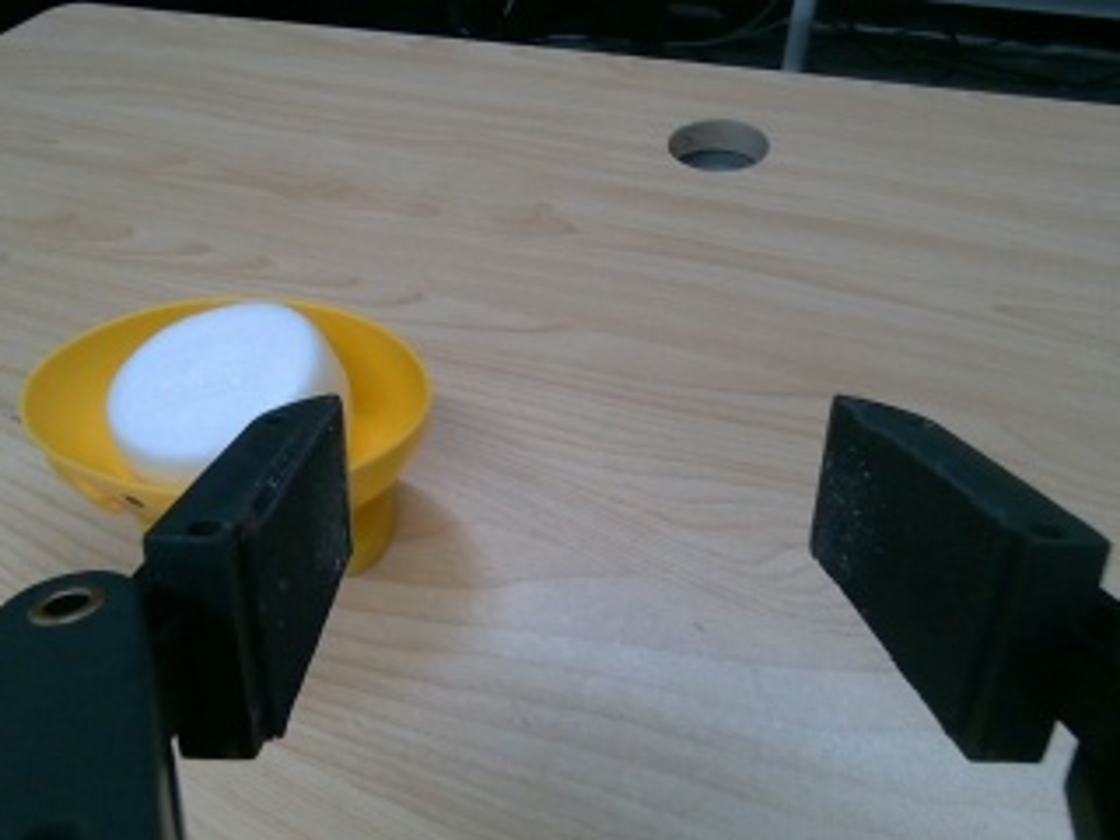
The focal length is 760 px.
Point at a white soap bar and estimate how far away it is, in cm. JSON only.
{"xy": [239, 358], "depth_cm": 21.6}
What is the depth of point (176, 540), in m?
0.068
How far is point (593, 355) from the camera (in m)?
0.293
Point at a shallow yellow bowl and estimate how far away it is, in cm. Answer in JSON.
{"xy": [64, 393], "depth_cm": 23.2}
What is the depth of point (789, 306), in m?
0.302
